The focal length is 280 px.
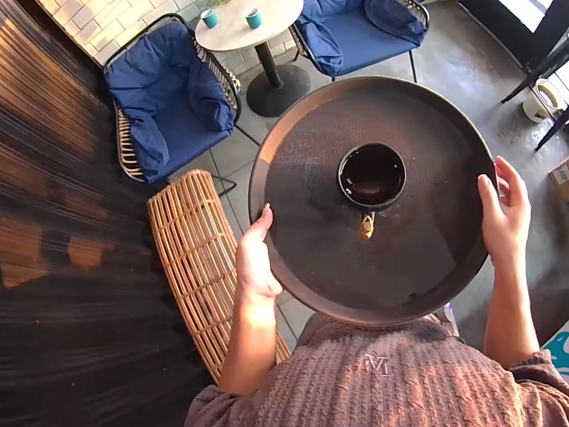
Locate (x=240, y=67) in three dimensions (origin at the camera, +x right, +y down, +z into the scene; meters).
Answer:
(-0.354, -1.038, 1.827)

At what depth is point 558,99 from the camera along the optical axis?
1.155 m

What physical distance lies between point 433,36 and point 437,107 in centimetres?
183.9

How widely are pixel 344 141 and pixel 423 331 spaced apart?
29.4 cm

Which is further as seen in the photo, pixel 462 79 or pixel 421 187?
pixel 462 79

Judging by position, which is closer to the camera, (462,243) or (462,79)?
(462,243)

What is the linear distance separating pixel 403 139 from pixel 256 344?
0.353 meters

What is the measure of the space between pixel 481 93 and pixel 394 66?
0.648m

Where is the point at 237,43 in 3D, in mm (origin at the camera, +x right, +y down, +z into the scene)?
(-253, -781, 1135)

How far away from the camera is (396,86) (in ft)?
1.182

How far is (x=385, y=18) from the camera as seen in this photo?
1.177 m

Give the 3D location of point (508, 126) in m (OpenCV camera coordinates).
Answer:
(1.438, -0.578, 1.344)

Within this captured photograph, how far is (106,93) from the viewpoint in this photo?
1.285 metres

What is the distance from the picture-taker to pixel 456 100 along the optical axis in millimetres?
1475

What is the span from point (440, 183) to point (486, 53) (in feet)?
6.424

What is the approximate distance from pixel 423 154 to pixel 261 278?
274 mm

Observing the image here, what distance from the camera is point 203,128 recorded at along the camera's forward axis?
1.299 meters

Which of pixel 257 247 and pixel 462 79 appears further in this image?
pixel 462 79

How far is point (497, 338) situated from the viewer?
0.916 feet

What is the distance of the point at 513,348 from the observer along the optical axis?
253 mm

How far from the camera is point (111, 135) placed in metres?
1.323
